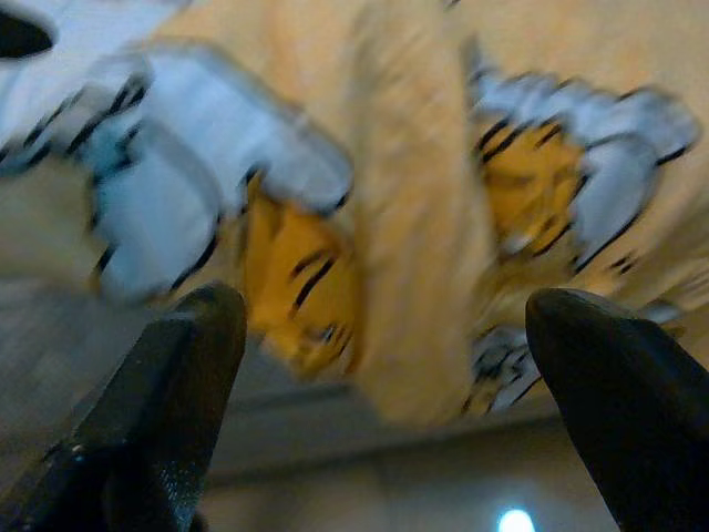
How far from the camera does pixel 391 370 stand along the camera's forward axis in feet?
1.299

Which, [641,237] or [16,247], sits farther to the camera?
[641,237]

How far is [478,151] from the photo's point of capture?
1.047 ft

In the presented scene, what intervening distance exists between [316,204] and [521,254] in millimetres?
171

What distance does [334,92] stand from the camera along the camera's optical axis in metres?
0.308

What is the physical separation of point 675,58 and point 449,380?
33.9 cm

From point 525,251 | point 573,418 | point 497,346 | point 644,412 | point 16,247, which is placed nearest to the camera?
point 644,412

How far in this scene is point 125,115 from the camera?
0.302 metres

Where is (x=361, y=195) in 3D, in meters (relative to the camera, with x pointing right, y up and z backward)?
(0.007, 0.048, -0.320)

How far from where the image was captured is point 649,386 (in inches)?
2.57

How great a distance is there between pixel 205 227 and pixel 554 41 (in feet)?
1.071

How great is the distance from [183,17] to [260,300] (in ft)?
0.738

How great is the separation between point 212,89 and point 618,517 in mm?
321

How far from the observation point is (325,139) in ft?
1.011

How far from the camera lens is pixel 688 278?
1.510ft

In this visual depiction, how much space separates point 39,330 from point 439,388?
338mm

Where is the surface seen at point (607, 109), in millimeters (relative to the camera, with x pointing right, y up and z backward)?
(205, 124, -361)

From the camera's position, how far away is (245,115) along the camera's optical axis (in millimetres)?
315

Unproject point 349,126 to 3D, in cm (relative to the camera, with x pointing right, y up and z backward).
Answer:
(-0.2, 9.4, -31.0)

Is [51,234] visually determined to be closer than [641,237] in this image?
Yes

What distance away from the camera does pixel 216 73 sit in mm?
317

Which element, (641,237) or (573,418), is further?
(641,237)

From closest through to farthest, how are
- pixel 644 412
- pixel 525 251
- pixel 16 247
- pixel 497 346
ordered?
1. pixel 644 412
2. pixel 16 247
3. pixel 525 251
4. pixel 497 346
